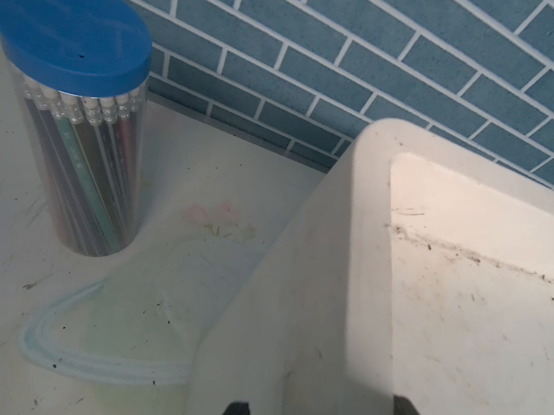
How far apart are the fingertips and the blue-lidded pencil tube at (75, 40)? Round it. Measured from the fingertips, the blue-lidded pencil tube is 20 cm away.
